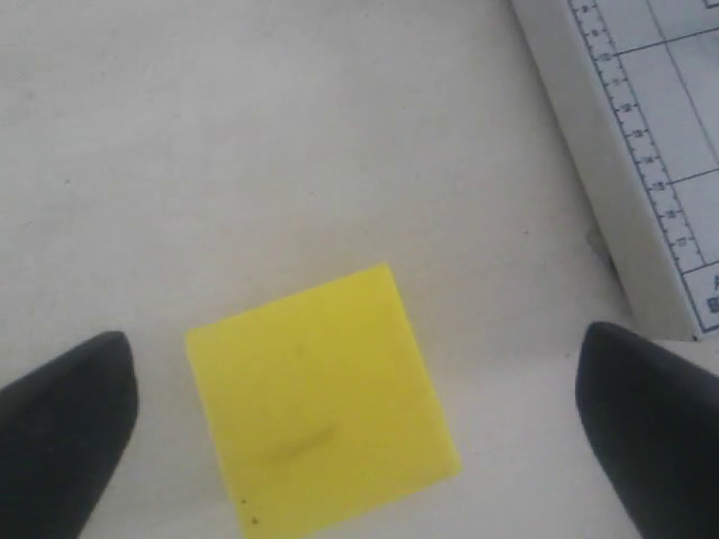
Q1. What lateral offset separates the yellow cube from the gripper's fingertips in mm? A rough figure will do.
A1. 7 mm left.

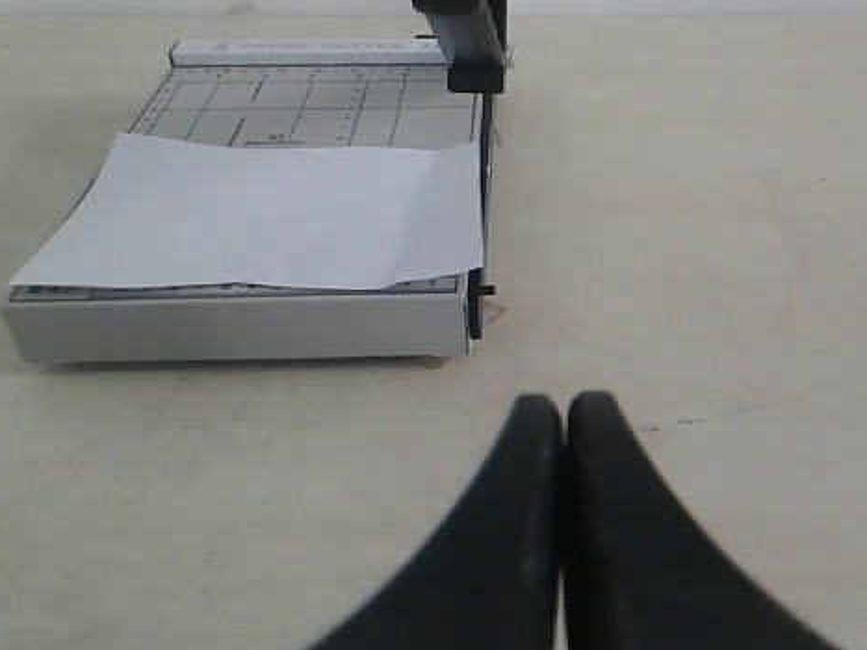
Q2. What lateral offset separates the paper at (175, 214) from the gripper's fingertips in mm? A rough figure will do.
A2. 167 mm left.

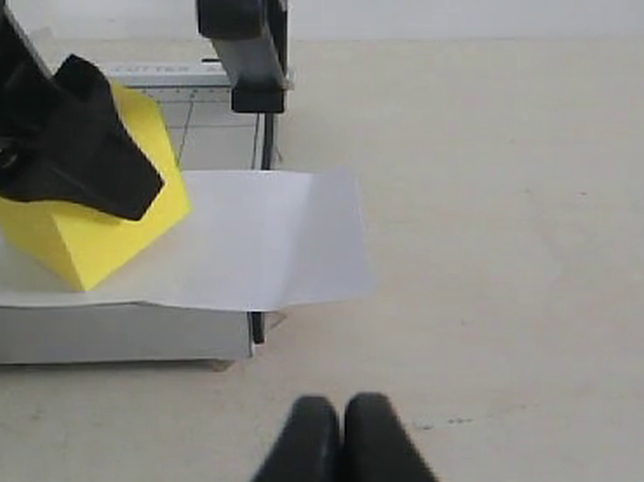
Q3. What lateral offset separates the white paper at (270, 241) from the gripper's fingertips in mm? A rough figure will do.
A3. 30 mm left.

